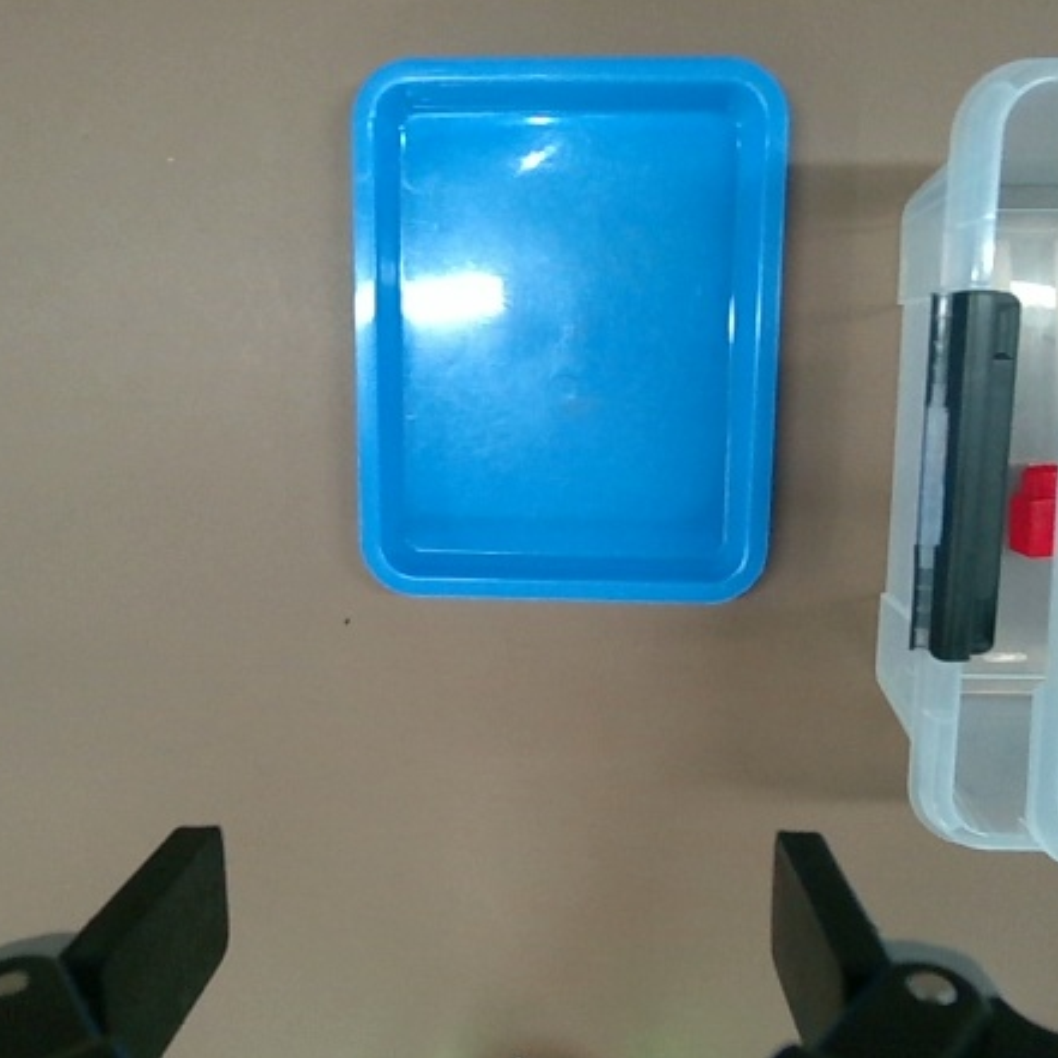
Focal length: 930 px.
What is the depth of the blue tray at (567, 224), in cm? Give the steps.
True span ≈ 33.1 cm
Edge pixels: (569, 61), (569, 596)
Span in pixels = 596 - 61 = 535 px
Distance = focal length * true span / span in pixels = 930 * 33.1 / 535 = 57.5 cm
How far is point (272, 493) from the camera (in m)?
0.633
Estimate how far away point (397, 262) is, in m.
0.600
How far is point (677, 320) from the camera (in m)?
0.603
